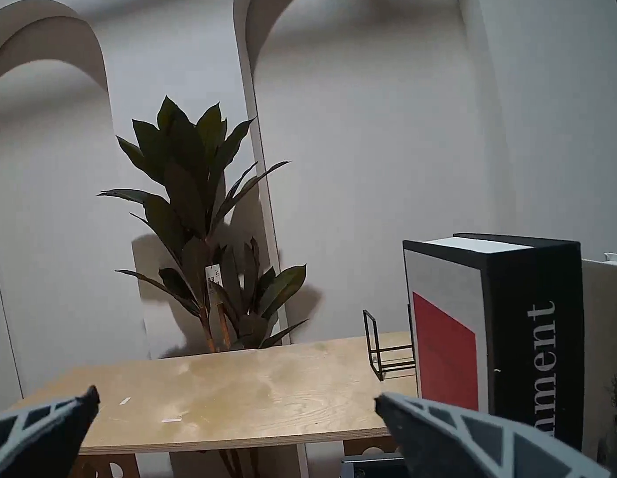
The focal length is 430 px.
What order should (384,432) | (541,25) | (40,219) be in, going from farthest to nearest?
1. (40,219)
2. (541,25)
3. (384,432)

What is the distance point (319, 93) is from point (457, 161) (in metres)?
0.566

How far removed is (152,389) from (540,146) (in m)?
1.410

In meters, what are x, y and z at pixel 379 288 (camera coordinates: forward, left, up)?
(1.647, -0.277, -0.183)

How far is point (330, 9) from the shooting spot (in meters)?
1.629

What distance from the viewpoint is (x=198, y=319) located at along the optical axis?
58.84 inches

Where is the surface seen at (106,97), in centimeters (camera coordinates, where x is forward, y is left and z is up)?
(167.1, 81.3, 59.6)

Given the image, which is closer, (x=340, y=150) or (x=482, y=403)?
(x=482, y=403)

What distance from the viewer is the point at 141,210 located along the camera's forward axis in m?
1.591

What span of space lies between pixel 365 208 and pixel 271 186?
36.7 centimetres

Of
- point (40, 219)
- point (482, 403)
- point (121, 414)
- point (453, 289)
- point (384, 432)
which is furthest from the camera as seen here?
point (40, 219)

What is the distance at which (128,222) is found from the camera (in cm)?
167.4

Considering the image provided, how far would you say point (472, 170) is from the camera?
1611 mm

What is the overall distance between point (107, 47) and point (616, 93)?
1.771m

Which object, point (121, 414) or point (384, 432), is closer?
point (384, 432)

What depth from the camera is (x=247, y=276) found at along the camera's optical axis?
1422 mm

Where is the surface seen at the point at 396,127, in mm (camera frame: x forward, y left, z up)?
(1626, -330, 410)

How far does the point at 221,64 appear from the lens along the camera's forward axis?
1464mm

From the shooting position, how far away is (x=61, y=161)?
169.4cm

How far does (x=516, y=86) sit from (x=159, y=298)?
1.412 meters

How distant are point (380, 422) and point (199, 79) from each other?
1.245m

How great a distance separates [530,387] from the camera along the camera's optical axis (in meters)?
0.191

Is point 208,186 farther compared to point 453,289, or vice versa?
point 208,186
